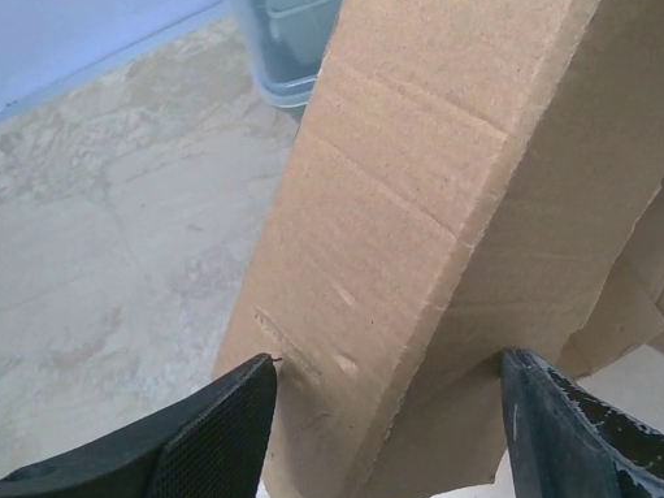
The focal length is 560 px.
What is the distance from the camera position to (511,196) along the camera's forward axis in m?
0.108

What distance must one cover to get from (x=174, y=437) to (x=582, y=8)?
10.0cm

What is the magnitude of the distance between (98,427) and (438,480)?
341 millimetres

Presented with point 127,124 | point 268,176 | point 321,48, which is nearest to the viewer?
point 321,48

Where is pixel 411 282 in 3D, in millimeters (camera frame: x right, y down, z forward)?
(17, 7, 120)

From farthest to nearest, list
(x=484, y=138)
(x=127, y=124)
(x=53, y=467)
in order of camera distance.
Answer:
(x=127, y=124) → (x=484, y=138) → (x=53, y=467)

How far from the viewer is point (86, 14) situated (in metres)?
0.535

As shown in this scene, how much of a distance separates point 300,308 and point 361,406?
3.1cm

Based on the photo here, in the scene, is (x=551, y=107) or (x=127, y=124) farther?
(x=127, y=124)

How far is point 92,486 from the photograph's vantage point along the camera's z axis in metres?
0.069

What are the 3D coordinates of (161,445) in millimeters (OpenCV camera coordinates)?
(-25, 29, 88)

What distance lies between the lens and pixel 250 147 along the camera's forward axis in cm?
47.2

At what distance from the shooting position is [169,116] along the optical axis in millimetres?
506

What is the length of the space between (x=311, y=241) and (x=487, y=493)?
0.265 meters

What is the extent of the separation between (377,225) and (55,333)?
40.6 cm

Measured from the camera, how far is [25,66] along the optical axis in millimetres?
560

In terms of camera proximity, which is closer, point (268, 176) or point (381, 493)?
point (381, 493)

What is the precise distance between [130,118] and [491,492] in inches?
16.51

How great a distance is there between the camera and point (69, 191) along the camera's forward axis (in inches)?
19.98

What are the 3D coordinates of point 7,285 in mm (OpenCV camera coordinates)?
(-255, 30, 491)

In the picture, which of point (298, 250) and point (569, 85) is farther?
point (298, 250)

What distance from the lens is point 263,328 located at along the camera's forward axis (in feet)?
0.525

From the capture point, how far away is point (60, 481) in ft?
0.236
